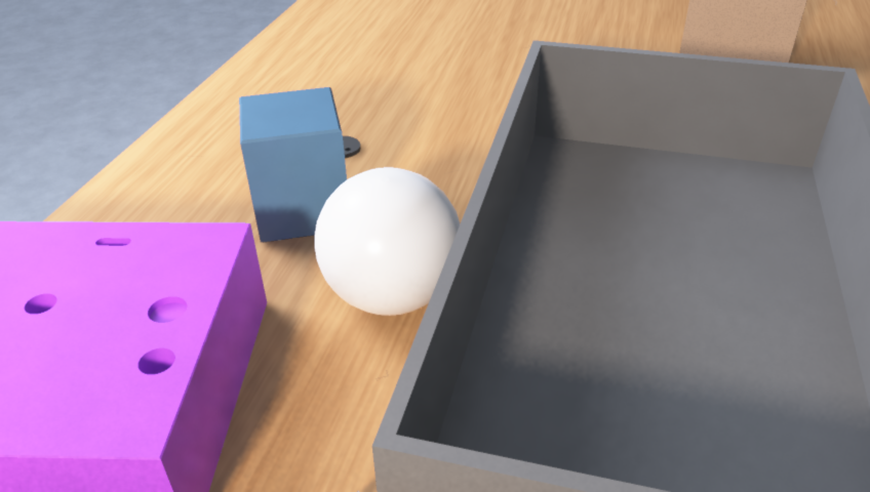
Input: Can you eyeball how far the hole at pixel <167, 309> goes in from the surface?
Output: roughly 0.3 cm
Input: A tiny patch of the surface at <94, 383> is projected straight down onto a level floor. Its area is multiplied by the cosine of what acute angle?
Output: roughly 0°
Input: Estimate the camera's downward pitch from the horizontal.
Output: roughly 38°
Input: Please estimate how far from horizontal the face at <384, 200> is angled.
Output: roughly 23°
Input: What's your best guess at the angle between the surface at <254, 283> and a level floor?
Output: roughly 90°
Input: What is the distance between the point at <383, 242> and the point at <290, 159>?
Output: roughly 8.9 cm
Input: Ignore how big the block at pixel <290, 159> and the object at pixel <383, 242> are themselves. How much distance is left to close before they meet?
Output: roughly 2.4 cm
